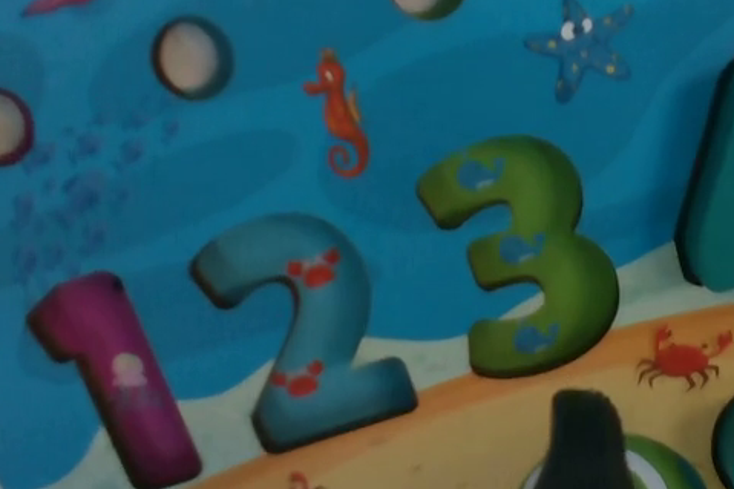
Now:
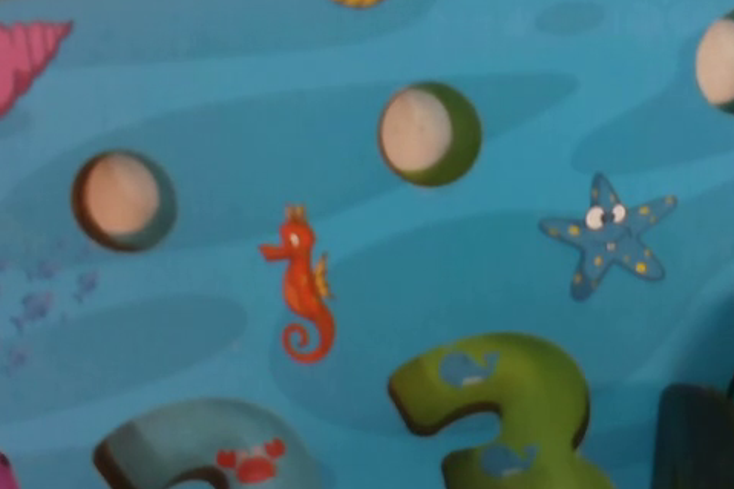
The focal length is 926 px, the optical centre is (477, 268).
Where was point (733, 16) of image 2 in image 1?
out of view
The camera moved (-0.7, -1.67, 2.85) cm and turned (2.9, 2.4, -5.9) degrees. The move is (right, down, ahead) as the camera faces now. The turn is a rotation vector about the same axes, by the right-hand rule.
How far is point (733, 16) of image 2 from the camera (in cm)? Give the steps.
Same point in image 1: out of view, so can't triangulate
Estimated depth ≈ 10.0 cm
